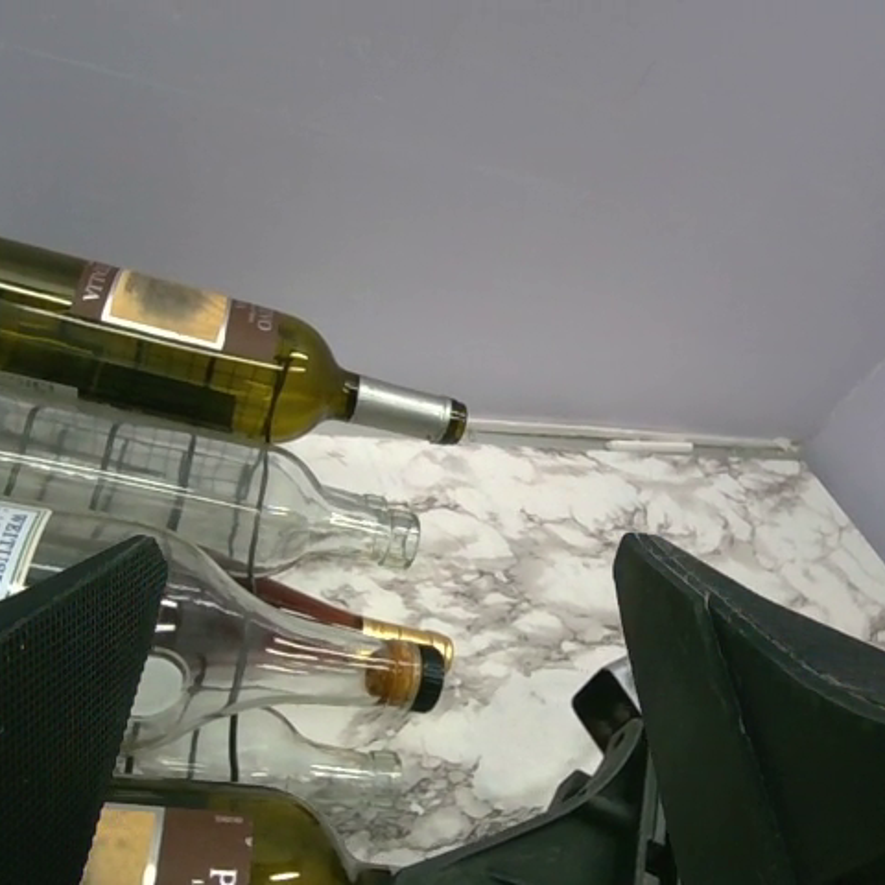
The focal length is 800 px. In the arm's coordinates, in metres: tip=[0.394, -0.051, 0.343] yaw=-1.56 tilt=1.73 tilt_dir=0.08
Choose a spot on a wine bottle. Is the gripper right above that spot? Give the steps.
Wine bottle: pixel (161, 349)
Spot straight below the gripper: (212, 862)
Error right in the picture ~ -0.072 m
Error up in the picture ~ 0.241 m
Picture right, in the arm's axes = (cos(yaw), sin(yaw)) = (cos(-1.56), sin(-1.56)) = (0.011, -1.000)
Picture up, in the arm's axes = (-sin(yaw), cos(yaw)) = (1.000, 0.011)
Move = error right * picture right + error up * picture up = -0.072 * (0.011, -1.000) + 0.241 * (1.000, 0.011) = (0.240, 0.075) m
New position = tip + move = (0.394, -0.051) + (0.240, 0.075) = (0.634, 0.024) m
Length of the move = sqrt(0.240**2 + 0.075**2) = 0.251 m
Lined up (within 0.02 m)? 0.251 >= 0.02, so no
